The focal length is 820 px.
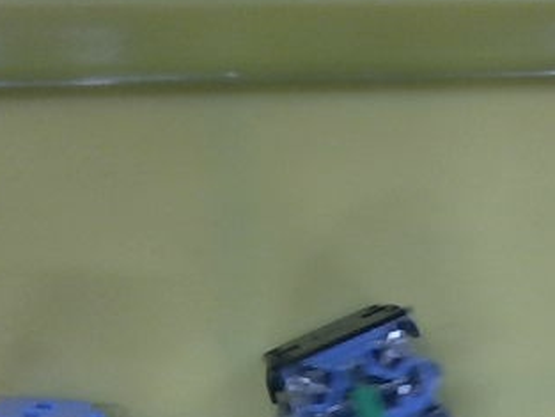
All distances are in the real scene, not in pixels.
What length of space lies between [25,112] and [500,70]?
117mm

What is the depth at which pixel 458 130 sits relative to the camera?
21.1 cm

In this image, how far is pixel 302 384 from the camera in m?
0.184

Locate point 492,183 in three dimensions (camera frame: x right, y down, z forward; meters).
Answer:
(0.056, -0.007, 0.211)

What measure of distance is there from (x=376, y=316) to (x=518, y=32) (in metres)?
0.076

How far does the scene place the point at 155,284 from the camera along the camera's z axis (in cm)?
20.6

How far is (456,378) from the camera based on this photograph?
210mm

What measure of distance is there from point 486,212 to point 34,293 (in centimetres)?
11.5

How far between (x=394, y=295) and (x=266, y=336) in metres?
0.034

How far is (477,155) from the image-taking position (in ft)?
0.692

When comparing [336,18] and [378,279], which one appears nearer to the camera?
[336,18]

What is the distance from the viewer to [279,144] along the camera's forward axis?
8.18 inches

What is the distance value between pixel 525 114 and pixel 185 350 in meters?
0.107

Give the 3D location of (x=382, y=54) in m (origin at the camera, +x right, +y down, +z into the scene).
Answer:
(0.026, -0.037, 0.202)

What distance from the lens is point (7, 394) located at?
0.205 metres

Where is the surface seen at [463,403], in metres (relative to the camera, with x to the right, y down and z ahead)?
(0.049, 0.052, 0.210)

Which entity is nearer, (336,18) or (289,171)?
(336,18)

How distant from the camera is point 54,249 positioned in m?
0.205

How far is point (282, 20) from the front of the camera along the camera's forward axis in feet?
0.612

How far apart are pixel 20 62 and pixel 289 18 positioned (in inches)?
2.43
